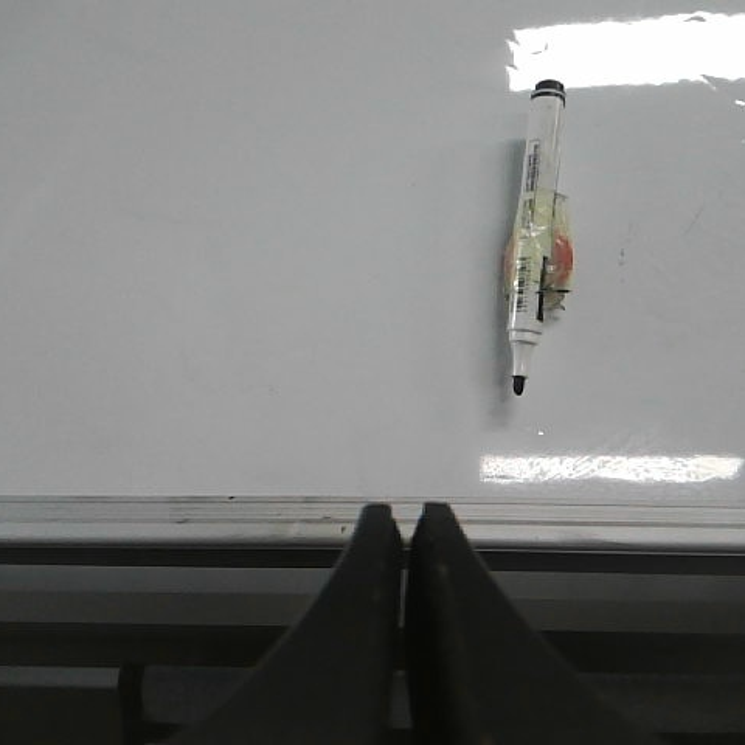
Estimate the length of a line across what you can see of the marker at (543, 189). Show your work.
True size ≈ 12.5 cm
Edges: (532, 355), (551, 81)
Apparent size = √((551 - 532)² + (355 - 81)²) = 275 px
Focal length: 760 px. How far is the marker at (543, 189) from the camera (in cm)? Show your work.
Depth = focal length · true size / apparent size = 760 · 12.5 / 275 = 34.5 cm
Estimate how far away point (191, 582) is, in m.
0.33
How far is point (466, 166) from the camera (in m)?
0.35
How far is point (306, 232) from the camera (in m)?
0.35
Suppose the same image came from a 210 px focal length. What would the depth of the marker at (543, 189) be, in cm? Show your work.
Depth = focal length · true size / apparent size = 210 · 12.5 / 275 = 9.5 cm
